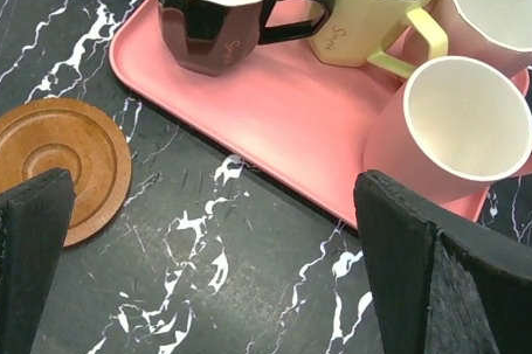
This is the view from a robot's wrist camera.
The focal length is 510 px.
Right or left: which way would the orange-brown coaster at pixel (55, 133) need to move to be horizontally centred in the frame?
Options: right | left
right
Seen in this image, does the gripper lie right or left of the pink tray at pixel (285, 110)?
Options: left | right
left
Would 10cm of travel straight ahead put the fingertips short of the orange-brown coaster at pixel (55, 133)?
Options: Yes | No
Yes
